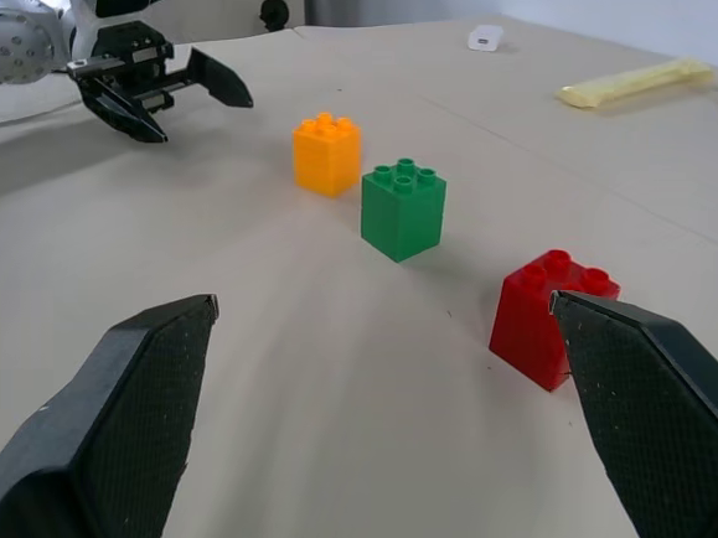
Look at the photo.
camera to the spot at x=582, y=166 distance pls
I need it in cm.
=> Approximately 35.2 centimeters.
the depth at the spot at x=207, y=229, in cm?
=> 28.1 centimeters from the camera.
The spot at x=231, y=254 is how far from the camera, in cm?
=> Estimated at 26.1 centimeters.
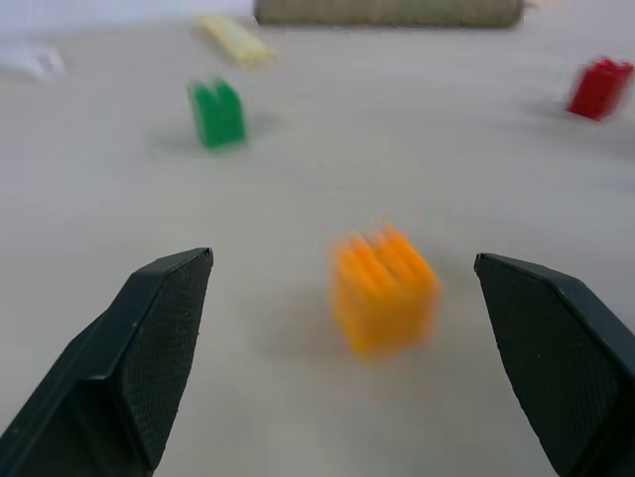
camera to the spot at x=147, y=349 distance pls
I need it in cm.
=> Approximately 6.4 centimeters.
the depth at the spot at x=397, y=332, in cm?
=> 16.2 centimeters from the camera.
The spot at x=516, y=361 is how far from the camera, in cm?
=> Estimated at 8.1 centimeters.
